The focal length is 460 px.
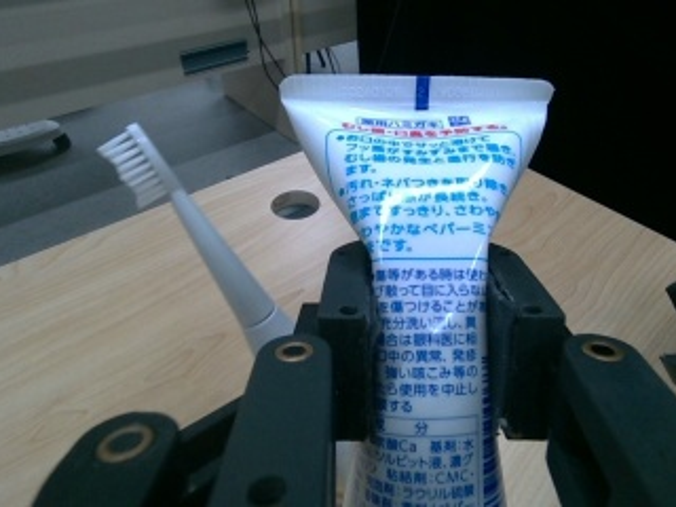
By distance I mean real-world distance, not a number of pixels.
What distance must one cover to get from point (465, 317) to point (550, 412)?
22mm

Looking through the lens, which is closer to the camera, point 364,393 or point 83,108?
point 364,393

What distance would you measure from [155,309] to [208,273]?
0.169 feet

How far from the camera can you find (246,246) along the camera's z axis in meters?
0.43

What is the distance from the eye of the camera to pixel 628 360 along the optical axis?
6.6 centimetres

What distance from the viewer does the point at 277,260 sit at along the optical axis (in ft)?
1.35

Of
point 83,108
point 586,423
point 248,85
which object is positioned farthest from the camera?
point 248,85

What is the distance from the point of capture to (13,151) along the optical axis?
152.5 cm

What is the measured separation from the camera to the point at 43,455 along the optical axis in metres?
0.29

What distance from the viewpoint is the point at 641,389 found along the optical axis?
0.06 meters

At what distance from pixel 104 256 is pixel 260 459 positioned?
41.9cm

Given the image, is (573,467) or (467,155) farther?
(467,155)

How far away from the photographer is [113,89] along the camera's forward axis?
125.2 cm

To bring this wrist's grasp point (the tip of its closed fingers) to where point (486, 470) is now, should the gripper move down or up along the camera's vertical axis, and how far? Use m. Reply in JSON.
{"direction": "down", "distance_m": 0.033}

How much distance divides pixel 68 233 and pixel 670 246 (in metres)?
1.39

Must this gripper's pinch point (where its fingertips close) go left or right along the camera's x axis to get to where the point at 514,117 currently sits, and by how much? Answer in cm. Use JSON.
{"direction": "right", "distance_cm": 2.1}

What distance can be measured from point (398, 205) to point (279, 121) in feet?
5.61

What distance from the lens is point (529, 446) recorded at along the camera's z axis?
28.0cm

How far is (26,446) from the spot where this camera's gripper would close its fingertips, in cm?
29.9

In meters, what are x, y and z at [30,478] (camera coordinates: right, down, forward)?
(-0.179, 0.132, 0.281)

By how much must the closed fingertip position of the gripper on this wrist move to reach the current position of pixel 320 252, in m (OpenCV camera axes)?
(-0.033, -0.009, 0.307)

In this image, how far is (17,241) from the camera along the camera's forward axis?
1.30 metres

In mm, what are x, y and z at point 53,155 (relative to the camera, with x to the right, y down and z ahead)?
(-956, -333, 1618)

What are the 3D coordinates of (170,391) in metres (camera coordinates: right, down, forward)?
(-0.113, 0.094, 0.319)

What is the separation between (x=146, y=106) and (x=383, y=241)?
2047mm

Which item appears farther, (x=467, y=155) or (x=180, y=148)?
(x=180, y=148)

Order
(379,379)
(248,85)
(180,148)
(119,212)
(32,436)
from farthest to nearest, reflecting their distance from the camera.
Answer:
(248,85), (180,148), (119,212), (32,436), (379,379)
